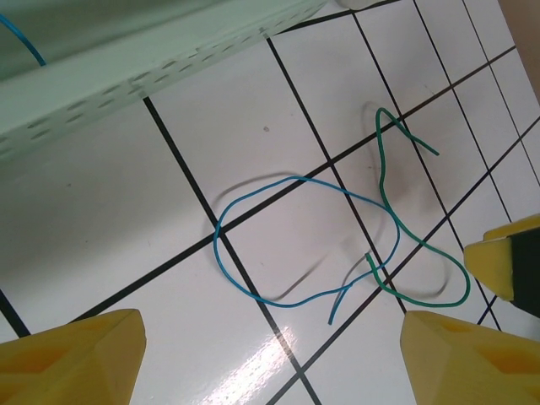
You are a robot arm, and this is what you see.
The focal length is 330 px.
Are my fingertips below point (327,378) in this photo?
no
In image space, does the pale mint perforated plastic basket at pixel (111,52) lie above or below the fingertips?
above
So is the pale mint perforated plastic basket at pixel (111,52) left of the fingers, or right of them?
left
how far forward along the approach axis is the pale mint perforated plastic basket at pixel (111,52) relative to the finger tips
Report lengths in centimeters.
3.6cm
